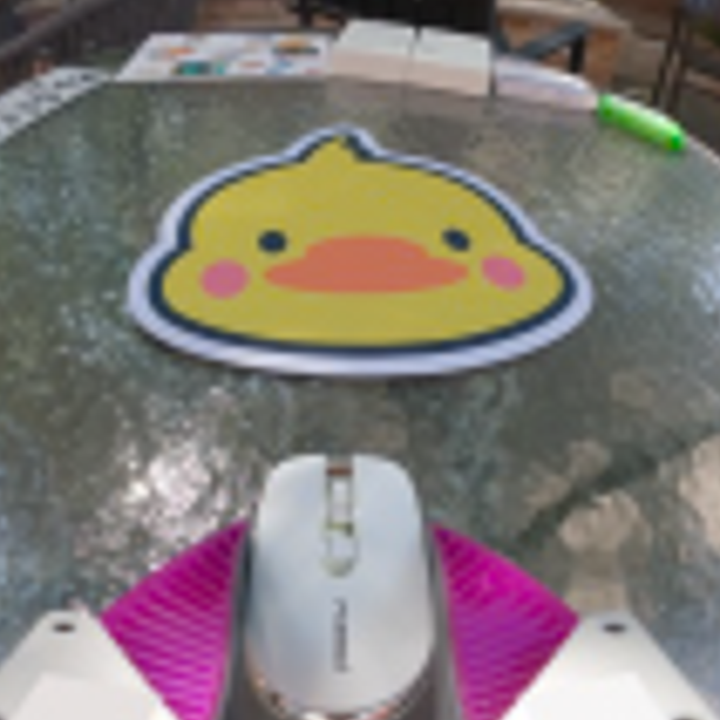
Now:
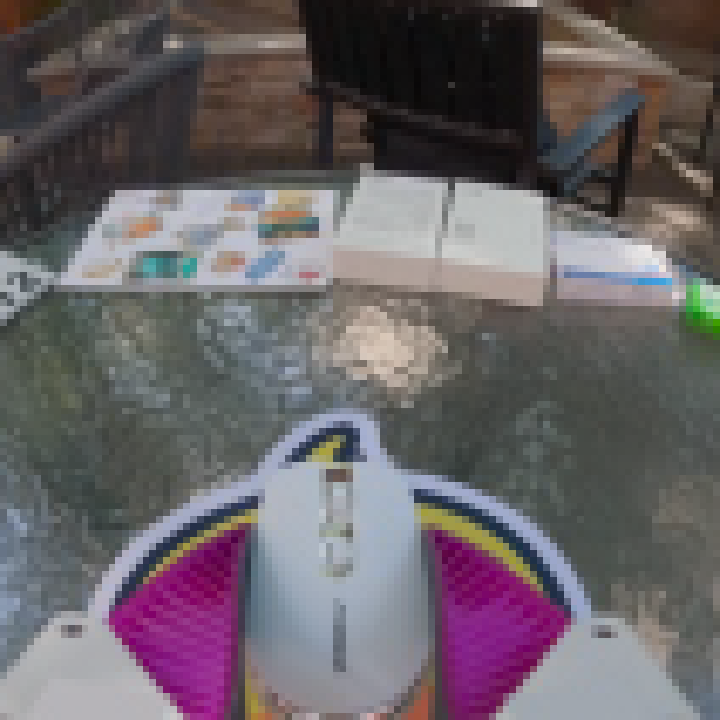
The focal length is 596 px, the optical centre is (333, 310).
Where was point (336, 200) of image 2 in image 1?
[330, 38]
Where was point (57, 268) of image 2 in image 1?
[112, 72]
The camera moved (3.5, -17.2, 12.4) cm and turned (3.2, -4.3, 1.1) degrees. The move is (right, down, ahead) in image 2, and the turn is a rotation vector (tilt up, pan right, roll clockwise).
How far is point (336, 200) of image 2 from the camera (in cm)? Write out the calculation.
In image 1: (330, 38)
Lens distortion: too large to triangulate
Depth by eye ≈ 51.5 cm
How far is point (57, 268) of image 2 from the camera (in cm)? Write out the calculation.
In image 1: (112, 72)
Lens distortion: too large to triangulate
Depth by eye ≈ 44.4 cm
